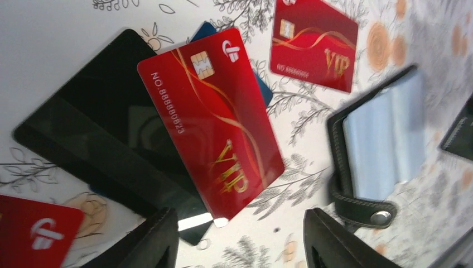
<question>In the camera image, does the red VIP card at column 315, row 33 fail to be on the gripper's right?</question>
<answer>no</answer>
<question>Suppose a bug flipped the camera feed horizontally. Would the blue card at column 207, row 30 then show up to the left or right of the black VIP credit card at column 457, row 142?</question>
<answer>right</answer>
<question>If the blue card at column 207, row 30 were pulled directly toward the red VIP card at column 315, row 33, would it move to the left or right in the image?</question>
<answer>right</answer>
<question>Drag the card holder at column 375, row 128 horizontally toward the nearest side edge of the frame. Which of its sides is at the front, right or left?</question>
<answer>right</answer>
